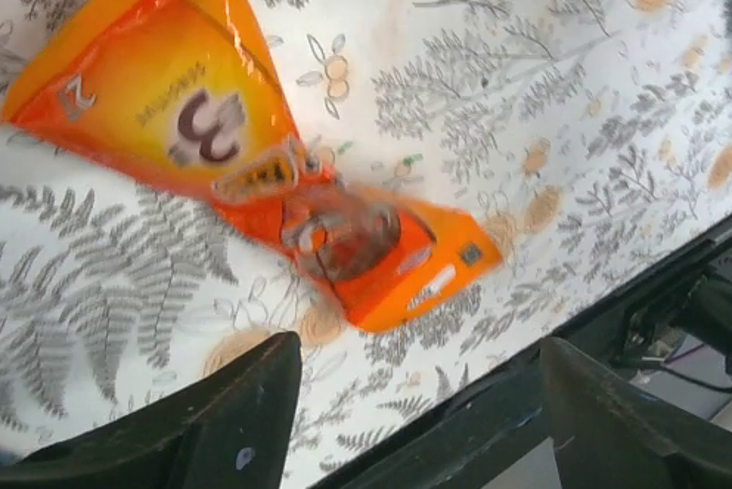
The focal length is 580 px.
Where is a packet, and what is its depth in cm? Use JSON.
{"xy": [155, 84], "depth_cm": 14.6}
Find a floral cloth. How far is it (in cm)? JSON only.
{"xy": [532, 74], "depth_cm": 28.2}
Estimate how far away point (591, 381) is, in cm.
11.0
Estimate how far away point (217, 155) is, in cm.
16.3
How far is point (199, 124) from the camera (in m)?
0.15
